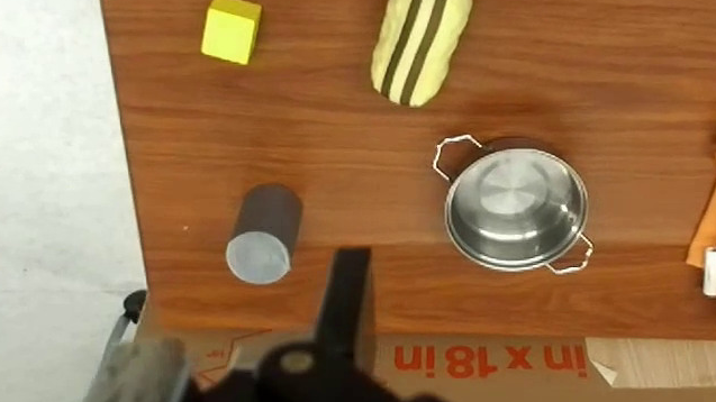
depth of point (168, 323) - 68.7 cm
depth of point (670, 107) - 54.2 cm
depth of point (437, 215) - 60.8 cm
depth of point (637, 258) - 60.8 cm
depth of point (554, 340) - 65.6 cm
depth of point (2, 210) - 155.7 cm
